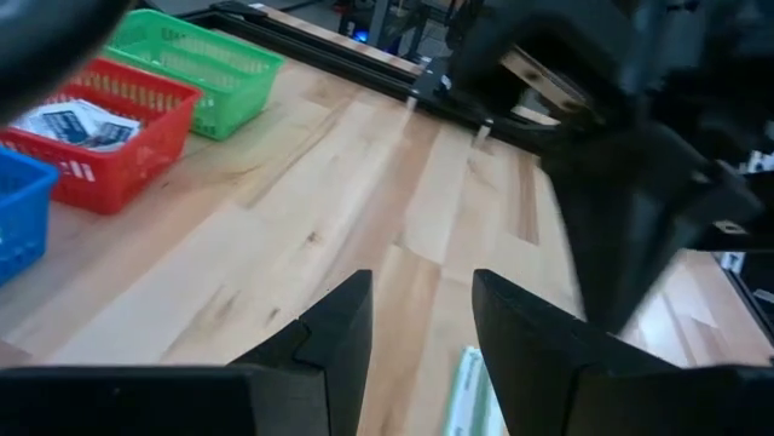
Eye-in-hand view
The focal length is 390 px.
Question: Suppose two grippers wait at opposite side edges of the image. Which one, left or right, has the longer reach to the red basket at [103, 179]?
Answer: right

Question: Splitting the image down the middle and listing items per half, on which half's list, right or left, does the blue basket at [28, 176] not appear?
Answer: right

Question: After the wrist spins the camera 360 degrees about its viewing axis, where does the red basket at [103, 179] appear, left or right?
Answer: left

